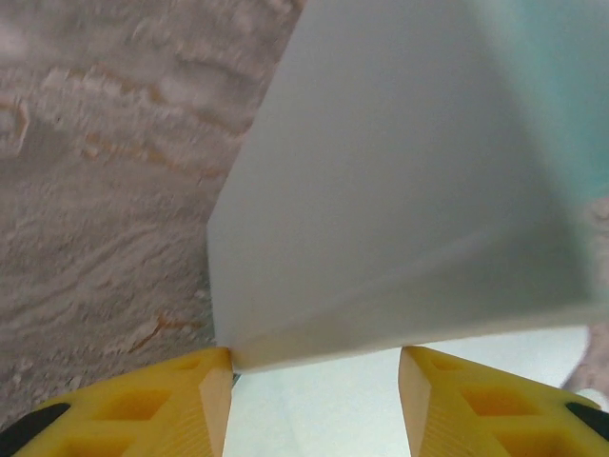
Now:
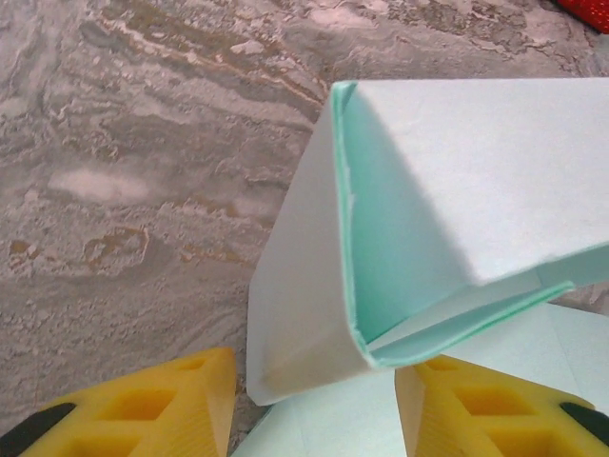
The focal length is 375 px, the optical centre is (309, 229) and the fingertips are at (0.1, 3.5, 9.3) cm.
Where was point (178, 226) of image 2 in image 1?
[76, 106]
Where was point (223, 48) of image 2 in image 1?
out of view
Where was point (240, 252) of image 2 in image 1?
[167, 152]
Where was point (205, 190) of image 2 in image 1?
[117, 60]
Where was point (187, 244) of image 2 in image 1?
[91, 133]
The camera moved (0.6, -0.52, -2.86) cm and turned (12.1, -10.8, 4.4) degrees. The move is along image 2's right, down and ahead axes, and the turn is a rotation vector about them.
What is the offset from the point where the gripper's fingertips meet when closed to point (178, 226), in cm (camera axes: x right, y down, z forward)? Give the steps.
Match in image 1: (76, 106)
Lens distortion: small
Without the rotation = (76, 106) rotated by (-12.1, 10.8, -4.4) degrees = (167, 209)
Shift in y = 209 - 226 = -17 px
Pixels from centre = 209 - 229 = -20 px
Depth = (focal length · move down - pixels from centre · move ahead) / shift = (375 · (-0.52) - (-20) · (-2.86)) / (-17) = (-195 - 57.2) / (-17) = -252.2 / (-17) = 14.8 cm
Right of the camera = (x - centre x) · depth / focal length = (178 - 309) · 14.8 / 375 = -5.2 cm
Down from the camera = (y - centre y) · depth / focal length = (226 - 229) · 14.8 / 375 = -0.1 cm
From the fingertips = (right, down, depth) - fingertips = (-5.2, -0.1, 14.8) - (0.1, 3.5, 9.3) = (-5.3, -3.6, 5.5) cm
Between the fingers? no
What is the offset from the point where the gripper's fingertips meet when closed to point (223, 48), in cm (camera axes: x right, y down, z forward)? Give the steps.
Match in image 1: out of view, so can't triangulate
Depth ≈ 17.9 cm
Right of the camera = (x - centre x) · depth / focal length = (223 - 309) · 17.9 / 375 = -4.1 cm
Down from the camera = (y - centre y) · depth / focal length = (48 - 229) · 17.9 / 375 = -8.6 cm
From the fingertips = (right, down, depth) - fingertips = (-4.1, -8.6, 17.9) - (0.1, 3.5, 9.3) = (-4.2, -12.1, 8.6) cm
Between the fingers? no
